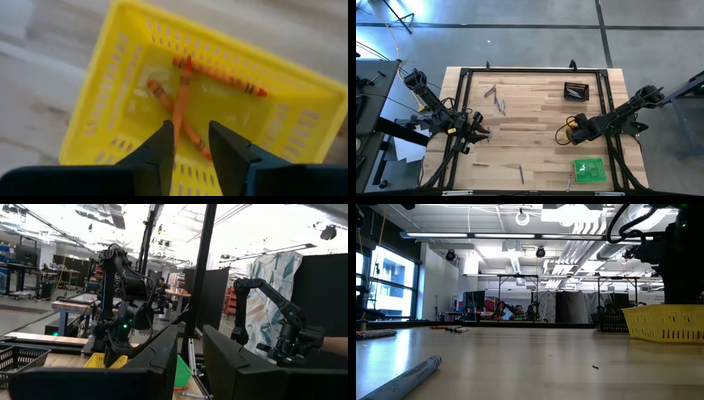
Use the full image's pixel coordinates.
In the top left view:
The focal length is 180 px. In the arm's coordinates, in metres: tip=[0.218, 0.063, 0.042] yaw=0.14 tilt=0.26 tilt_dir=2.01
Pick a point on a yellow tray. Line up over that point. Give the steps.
Yellow tray: at (98, 131)
Where the gripper would land: (193, 111)
Gap right in the image ≈ -0.074 m
Gap up in the image ≈ -0.010 m
Image right, in the arm's axes = (cos(yaw), sin(yaw)) = (cos(0.14), sin(0.14)) = (0.990, 0.140)
Image up, in the arm's axes = (-sin(yaw), cos(yaw)) = (-0.140, 0.990)
Move = gap right × image right + gap up × image up = -0.074 × (0.990, 0.140) + (-0.010) × (-0.140, 0.990) = (-0.072, -0.020) m
Goal = tip + move = (0.218, 0.063) + (-0.072, -0.020) = (0.146, 0.043) m
Distance to move = √((-0.072)² + (-0.020)²) = 0.075 m
Lined up already (within 0.02 m)? 0.075 ≥ 0.02, so no
